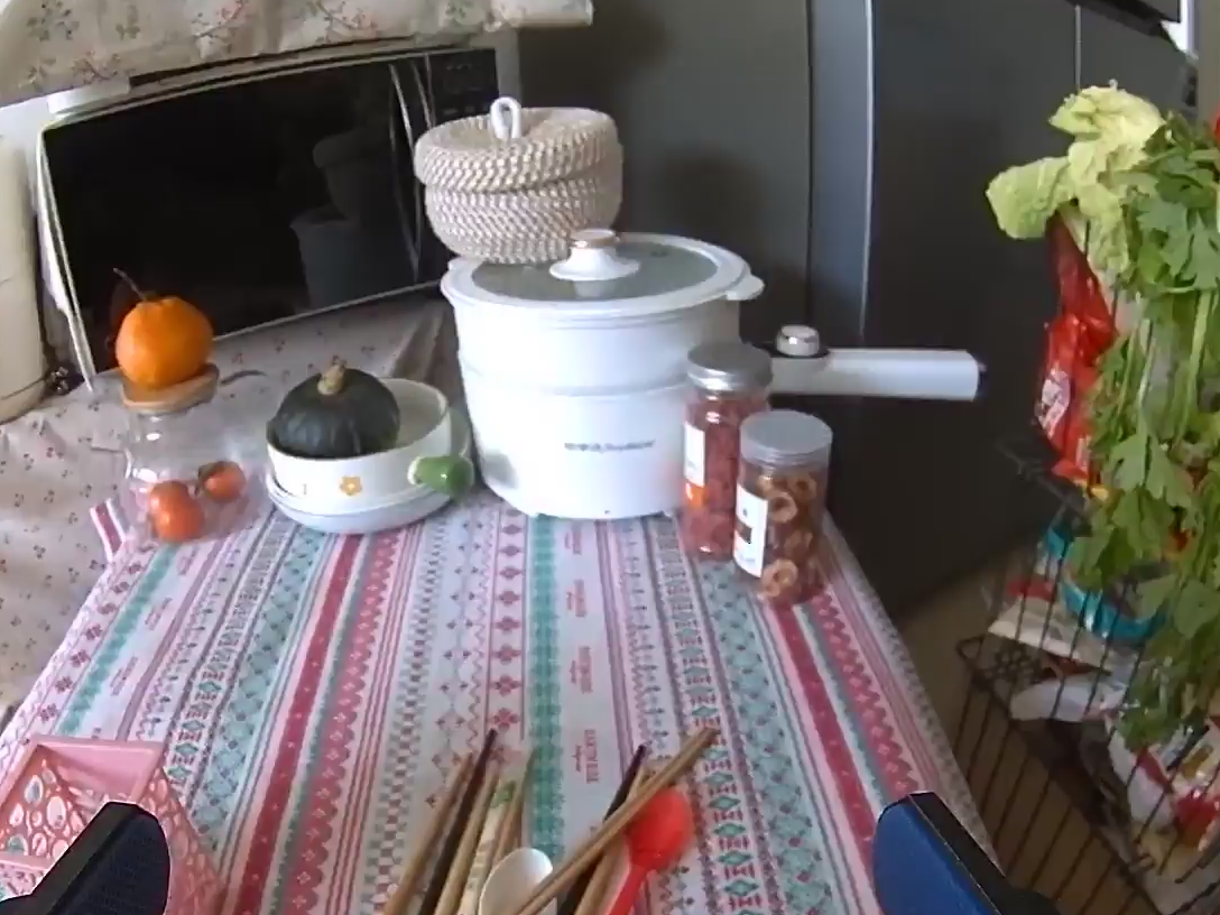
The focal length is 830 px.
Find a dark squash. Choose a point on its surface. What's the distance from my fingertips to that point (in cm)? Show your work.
Where the fingertips would meet: pixel (531, 780), depth: about 12.9 cm
Dark squash: pixel (338, 421), depth: about 63.6 cm
Forward = object depth - fingertip depth = 63.6 - 12.9 = 50.7 cm
Right of the fingertips: about -14.8 cm
Down from the fingertips: about -13.9 cm
Total distance = sqrt(forward^2 + right^2 + down^2) = sqrt(50.7^2 + (-14.8)^2 + (-13.9)^2) = 54.6 cm
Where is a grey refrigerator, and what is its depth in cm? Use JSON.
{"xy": [950, 136], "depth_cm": 66.5}
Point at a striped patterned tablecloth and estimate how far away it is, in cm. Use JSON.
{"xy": [409, 649], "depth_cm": 54.5}
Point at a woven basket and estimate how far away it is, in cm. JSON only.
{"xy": [518, 179], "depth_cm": 58.7}
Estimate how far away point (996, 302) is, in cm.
81.9
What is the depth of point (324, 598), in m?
0.60
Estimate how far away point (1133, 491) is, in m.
0.28
